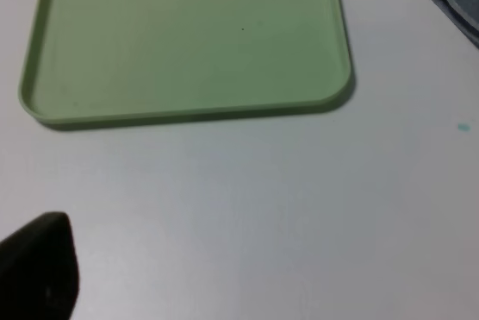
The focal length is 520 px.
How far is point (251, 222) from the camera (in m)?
0.375
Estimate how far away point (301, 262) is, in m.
0.359
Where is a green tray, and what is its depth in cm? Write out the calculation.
Position in the image: (180, 13)
Edges: (35, 16), (341, 16)
Size in the image = 341 - 35 = 306 px
True size ≈ 27.3 cm
Distance = focal length · true size / size in the image = 520 · 27.3 / 306 = 46.4 cm
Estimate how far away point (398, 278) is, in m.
0.352
